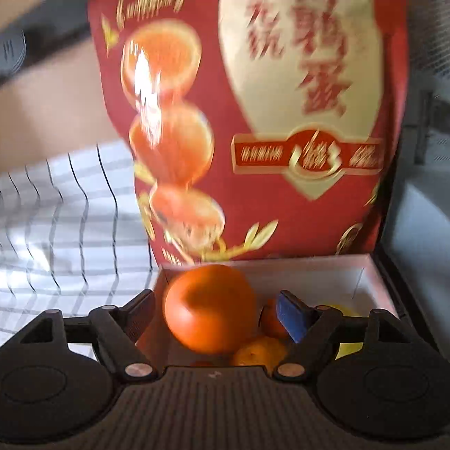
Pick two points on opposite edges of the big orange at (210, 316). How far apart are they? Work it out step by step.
Actual size ≈ 6.7 cm
Opposite edges: (205, 265), (214, 354)
Apparent size = √((214 - 205)² + (354 - 265)²) = 89 px
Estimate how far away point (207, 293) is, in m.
0.17
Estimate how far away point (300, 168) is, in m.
0.18
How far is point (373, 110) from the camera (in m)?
0.15
